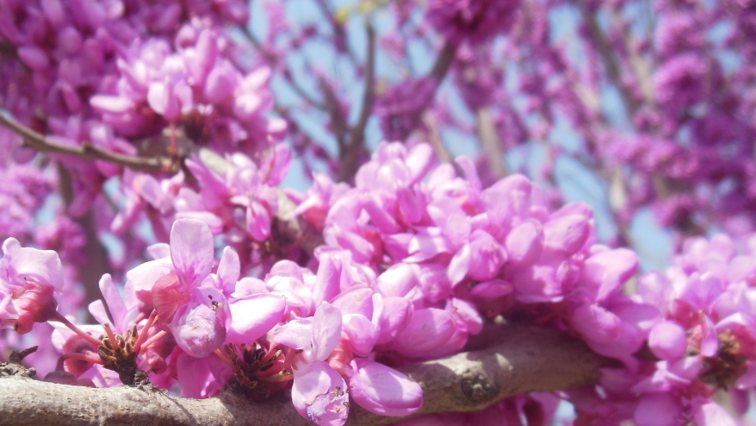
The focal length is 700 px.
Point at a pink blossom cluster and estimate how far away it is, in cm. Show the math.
Location: (190, 93)
Edge pixels: (105, 78), (283, 122)
Apparent size = sqrt((283 - 105)**2 + (122 - 78)**2) = 183 px
True size ~ 3.1 cm
Depth = focal length * true size / apparent size = 700 * 3.1 / 183 = 11.9 cm
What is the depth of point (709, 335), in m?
0.087
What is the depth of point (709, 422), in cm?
8.9
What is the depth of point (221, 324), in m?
0.067
